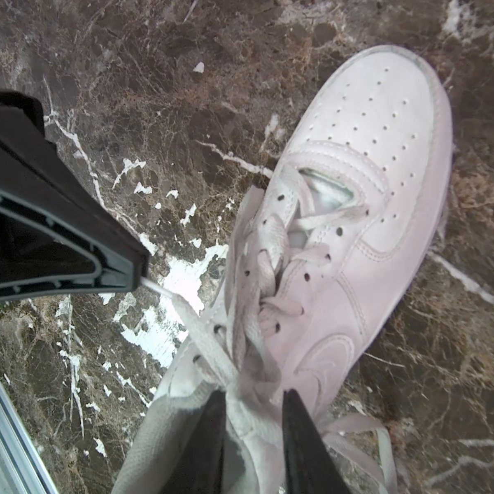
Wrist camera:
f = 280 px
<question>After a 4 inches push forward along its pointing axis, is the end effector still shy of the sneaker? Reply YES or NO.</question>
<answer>NO.</answer>
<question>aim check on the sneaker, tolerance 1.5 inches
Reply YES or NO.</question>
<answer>NO.</answer>
